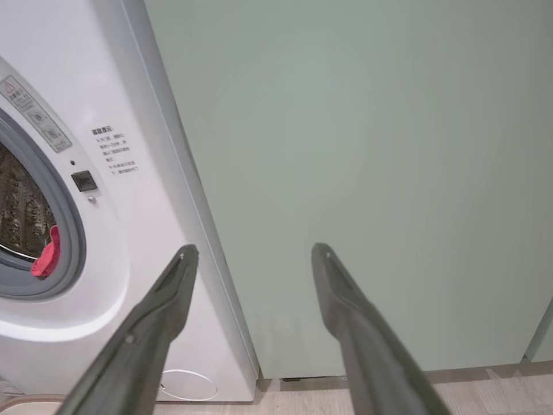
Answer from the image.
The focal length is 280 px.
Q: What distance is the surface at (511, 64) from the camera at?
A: 26.2 centimeters
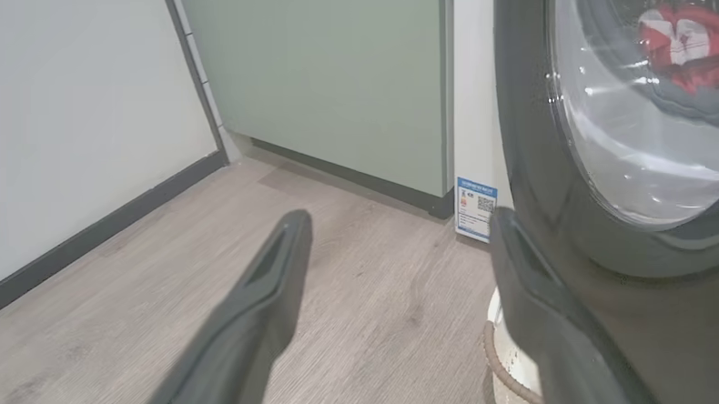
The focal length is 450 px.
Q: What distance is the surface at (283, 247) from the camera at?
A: 9.7 centimeters
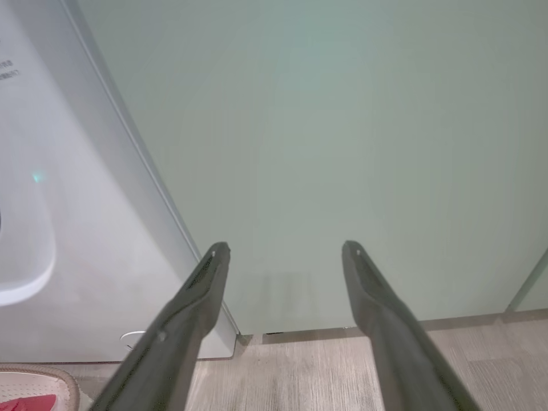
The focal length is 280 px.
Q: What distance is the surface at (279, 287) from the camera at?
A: 37.7 centimeters
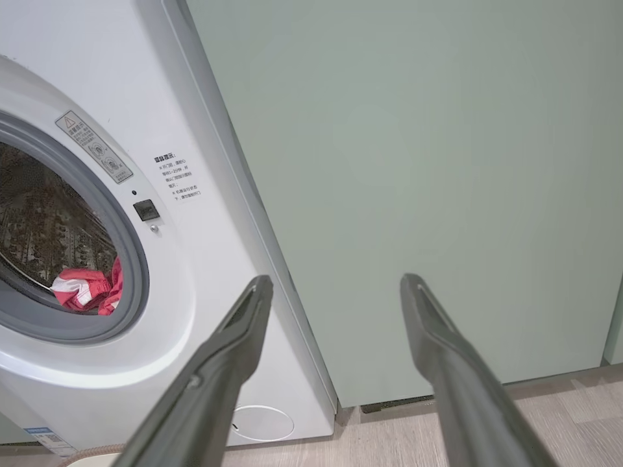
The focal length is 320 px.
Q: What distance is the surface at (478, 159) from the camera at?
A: 33.6 centimeters
